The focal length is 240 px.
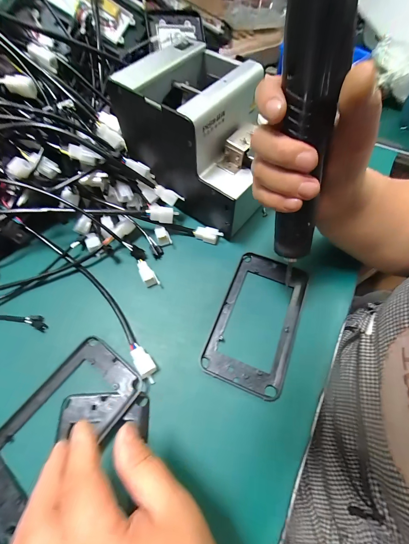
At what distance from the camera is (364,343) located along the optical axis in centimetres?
29.1

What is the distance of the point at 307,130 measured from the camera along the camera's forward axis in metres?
0.165

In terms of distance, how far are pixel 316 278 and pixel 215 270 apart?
127 mm

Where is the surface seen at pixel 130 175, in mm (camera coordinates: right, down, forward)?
(-98, -128, 322)

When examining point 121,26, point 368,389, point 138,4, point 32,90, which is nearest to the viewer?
point 368,389

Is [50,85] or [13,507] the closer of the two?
[13,507]

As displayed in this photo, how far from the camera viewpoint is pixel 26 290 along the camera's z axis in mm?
304

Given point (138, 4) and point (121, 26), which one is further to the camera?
point (138, 4)

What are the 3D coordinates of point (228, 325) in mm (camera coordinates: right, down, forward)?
(28, 62, 283)

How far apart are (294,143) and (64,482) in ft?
0.826

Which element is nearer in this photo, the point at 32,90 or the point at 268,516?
the point at 268,516

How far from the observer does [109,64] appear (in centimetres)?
35.5

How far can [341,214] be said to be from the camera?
23.4 cm

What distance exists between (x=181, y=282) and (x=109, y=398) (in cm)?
14.8

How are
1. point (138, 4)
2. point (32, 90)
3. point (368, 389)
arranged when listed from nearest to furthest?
point (368, 389)
point (32, 90)
point (138, 4)

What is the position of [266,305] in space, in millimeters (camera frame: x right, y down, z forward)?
(75, 40, 293)

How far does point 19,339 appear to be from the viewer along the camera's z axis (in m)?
0.293

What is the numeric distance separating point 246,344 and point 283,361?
0.043 m

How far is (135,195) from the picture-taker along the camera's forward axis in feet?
1.151

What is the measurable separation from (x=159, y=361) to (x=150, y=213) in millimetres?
182

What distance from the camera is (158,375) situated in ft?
0.849

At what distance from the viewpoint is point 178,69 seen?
27.2 centimetres

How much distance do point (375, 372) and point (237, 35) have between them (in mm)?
668
